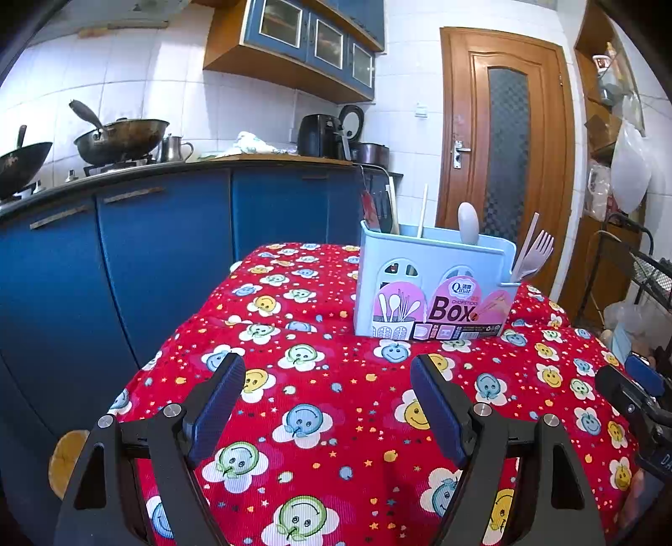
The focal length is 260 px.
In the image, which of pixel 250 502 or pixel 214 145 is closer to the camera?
pixel 250 502

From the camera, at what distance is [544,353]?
0.219 metres

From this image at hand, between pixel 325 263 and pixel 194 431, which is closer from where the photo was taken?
pixel 194 431

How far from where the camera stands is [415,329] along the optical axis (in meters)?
0.256

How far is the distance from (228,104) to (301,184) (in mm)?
666

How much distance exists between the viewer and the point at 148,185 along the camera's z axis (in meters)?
0.454

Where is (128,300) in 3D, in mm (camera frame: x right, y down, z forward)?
(-488, 32, 489)

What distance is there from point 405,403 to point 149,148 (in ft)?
2.957

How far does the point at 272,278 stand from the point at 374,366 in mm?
220

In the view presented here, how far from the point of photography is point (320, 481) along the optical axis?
0.398ft

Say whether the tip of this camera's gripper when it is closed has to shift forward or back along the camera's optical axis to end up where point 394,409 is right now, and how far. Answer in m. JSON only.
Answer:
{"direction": "forward", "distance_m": 0.044}

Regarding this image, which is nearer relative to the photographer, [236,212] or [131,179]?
[131,179]

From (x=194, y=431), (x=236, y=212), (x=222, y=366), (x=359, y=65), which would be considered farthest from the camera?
(x=359, y=65)

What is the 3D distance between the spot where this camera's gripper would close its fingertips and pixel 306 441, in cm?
7.0

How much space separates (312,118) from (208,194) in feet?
2.830

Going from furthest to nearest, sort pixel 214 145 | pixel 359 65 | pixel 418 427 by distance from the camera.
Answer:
1. pixel 359 65
2. pixel 214 145
3. pixel 418 427

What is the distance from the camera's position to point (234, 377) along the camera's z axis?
97 millimetres

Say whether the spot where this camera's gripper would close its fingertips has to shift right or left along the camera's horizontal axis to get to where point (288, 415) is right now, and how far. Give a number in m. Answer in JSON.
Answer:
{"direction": "left", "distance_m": 0.029}

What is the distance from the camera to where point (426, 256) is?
0.224 meters

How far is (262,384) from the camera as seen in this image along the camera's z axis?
0.193 m

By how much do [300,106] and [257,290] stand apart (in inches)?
59.01

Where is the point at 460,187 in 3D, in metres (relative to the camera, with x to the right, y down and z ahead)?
(0.785, -0.604, 1.344)

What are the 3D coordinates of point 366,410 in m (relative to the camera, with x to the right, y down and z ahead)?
(0.027, 0.090, 0.174)

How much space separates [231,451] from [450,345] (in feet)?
0.737

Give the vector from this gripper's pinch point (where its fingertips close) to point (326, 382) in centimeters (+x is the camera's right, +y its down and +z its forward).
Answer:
(-0.3, 4.1, 6.8)

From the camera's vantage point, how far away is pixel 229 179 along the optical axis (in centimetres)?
63.6

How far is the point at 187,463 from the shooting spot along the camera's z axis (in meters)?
0.051
